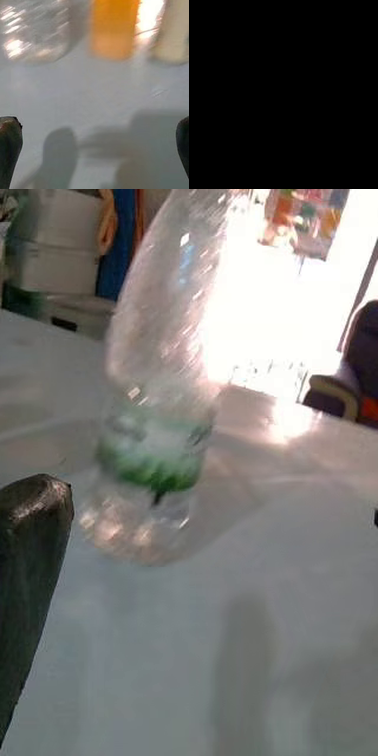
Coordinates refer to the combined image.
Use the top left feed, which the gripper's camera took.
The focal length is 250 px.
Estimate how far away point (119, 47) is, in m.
0.245
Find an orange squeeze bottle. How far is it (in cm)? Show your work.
Location: (116, 14)
Endpoints: (91, 13), (138, 16)
Span in the image = sqrt((138 - 91)^2 + (16 - 13)^2) = 47 px
Actual span ≈ 4.3 cm
Depth = focal length * actual span / span in the image = 250 * 4.3 / 47 = 22.9 cm
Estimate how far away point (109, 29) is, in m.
0.233
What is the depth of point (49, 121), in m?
0.180
